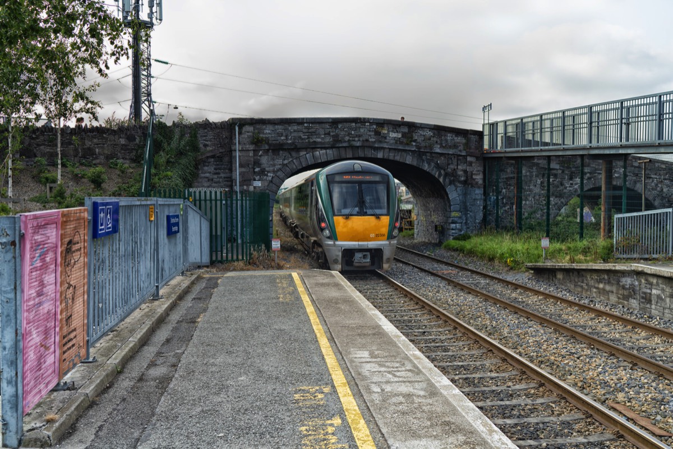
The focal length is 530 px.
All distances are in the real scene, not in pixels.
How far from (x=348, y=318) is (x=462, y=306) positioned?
3662 millimetres

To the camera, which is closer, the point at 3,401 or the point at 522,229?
the point at 3,401

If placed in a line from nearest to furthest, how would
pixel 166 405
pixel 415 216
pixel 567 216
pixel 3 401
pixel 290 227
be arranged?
pixel 3 401 < pixel 166 405 < pixel 567 216 < pixel 290 227 < pixel 415 216

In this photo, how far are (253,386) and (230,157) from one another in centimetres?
1796

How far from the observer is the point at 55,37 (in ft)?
36.9

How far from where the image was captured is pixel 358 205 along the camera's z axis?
47.0ft

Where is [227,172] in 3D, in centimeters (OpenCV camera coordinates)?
(-450, -215, 2219)

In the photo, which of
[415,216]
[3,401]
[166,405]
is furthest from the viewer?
[415,216]

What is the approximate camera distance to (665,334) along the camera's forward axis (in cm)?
793

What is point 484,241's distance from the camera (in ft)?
69.4

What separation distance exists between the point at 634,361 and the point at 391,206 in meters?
8.29

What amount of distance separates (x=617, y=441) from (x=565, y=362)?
94.0 inches

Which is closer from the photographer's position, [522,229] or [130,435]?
[130,435]

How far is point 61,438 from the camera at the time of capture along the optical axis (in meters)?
3.93

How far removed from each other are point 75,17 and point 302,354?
8899 millimetres

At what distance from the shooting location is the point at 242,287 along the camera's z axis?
10.7m

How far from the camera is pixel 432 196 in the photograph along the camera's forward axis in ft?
89.9

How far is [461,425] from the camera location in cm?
410

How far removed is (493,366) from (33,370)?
16.4 ft

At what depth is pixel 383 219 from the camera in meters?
14.3

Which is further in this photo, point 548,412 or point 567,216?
point 567,216

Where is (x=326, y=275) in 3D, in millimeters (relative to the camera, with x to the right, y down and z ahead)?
(-228, 1179, 12414)

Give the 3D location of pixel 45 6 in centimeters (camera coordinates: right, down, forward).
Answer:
(-587, -439, 1077)
